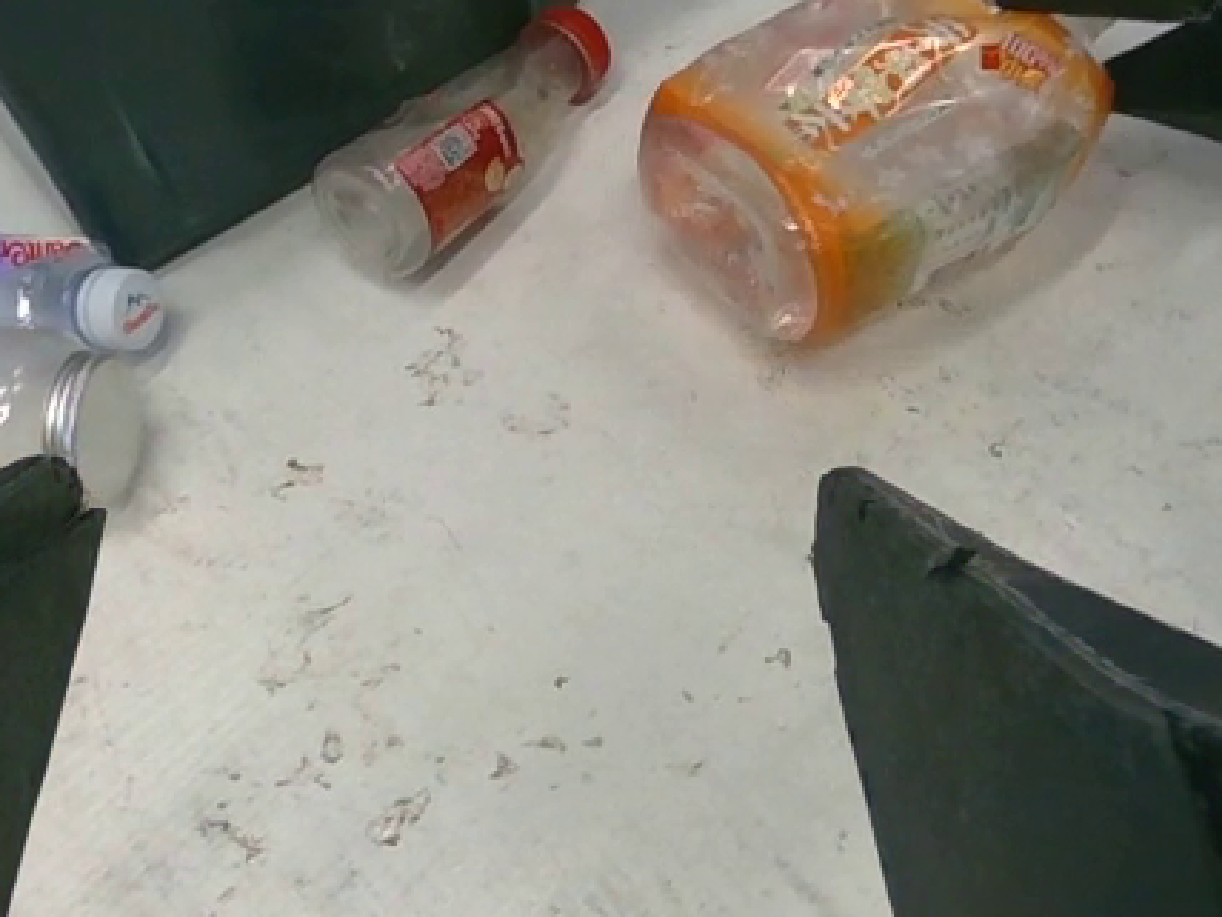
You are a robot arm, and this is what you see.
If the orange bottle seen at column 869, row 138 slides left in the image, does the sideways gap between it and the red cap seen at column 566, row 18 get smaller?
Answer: yes
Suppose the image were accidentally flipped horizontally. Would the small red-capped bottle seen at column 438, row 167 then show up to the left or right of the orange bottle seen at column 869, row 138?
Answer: right
